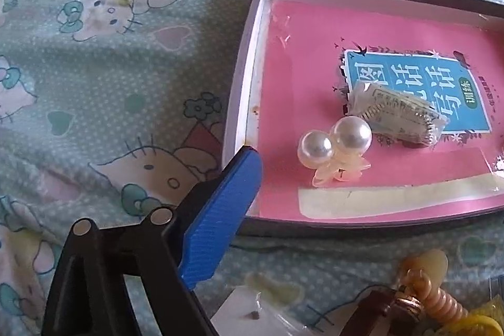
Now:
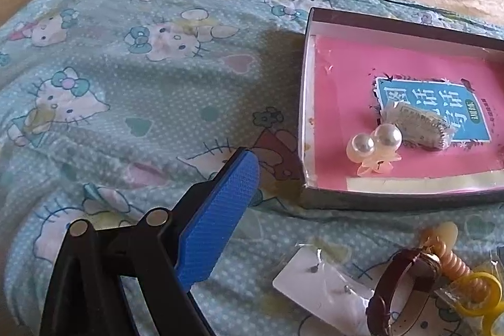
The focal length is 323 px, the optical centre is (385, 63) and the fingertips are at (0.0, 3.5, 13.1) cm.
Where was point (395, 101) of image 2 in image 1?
[367, 81]
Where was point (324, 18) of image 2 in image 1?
out of view
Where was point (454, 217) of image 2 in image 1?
[444, 240]
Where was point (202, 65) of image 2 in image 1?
[129, 42]
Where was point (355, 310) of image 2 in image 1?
out of view
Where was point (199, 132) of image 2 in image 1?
[121, 128]
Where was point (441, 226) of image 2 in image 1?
[425, 255]
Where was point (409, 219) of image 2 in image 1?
[382, 248]
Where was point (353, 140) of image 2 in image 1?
[304, 141]
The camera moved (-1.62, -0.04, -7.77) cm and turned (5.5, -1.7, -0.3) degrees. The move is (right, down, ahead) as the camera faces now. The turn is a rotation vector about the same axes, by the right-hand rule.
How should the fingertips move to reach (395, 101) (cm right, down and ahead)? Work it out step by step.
In image 1: (367, 81)
Lens distortion: small
Corrected for the turn = (367, 81) rotated by (-5.5, 1.7, 0.3) degrees = (376, 112)
Disparity in x = 376 - 395 = -19 px
Pixels from centre = 376 - 385 = -9 px
Depth = (focal length * move right - pixels from centre * move ahead) / disparity = (323 * (-1.62) - (-9) * (-7.77)) / (-19) = (-523.26 - 69.93) / (-19) = -593.19 / (-19) = 31.2 cm
Right of the camera = (x - centre x) * depth / focal length = (395 - 385) * 31.2 / 323 = 1.0 cm
Down from the camera = (y - centre y) * depth / focal length = (101 - 63) * 31.2 / 323 = 3.7 cm
From the fingertips = (right, down, depth) - fingertips = (1.0, 3.7, 31.2) - (0.0, 3.5, 13.1) = (1.0, 0.2, 18.1) cm
Between the fingers? no
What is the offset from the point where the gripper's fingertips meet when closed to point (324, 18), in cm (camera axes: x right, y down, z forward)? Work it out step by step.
In image 1: out of view, so can't triangulate
Depth: about 37.3 cm
Right of the camera: about -7.3 cm
Down from the camera: about -5.4 cm
From the fingertips = (right, down, depth) - fingertips = (-7.3, -5.4, 37.3) - (0.0, 3.5, 13.1) = (-7.3, -8.9, 24.2) cm
Between the fingers? no
